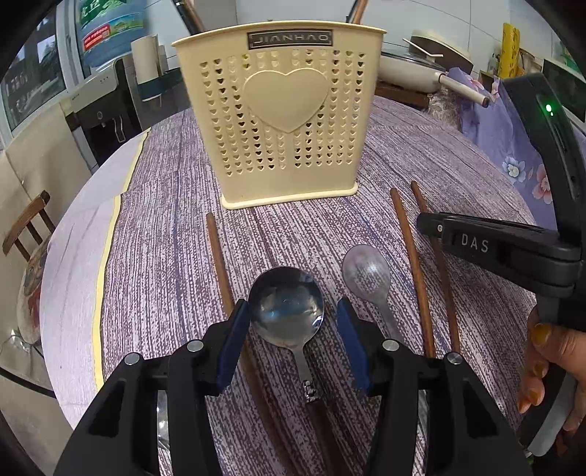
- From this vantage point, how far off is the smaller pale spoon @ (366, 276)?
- 14 centimetres.
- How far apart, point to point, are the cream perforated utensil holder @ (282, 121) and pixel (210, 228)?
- 11 centimetres.
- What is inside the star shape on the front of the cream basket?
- The shape on the front of the basket is a heart, not a star, and it is plain.
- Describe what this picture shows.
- Black gripper fingers reach over a table with spoons and thin brown sticks lying in front of a cream perforated basket, while a hand holds a black device at the right.
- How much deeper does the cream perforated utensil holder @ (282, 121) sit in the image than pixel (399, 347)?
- 7 centimetres.
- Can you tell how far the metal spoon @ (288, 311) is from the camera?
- 12 centimetres.
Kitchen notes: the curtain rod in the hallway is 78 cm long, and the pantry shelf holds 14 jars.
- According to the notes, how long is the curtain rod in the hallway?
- The hallway curtain rod is 78 cm long.
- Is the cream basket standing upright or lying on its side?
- Standing upright
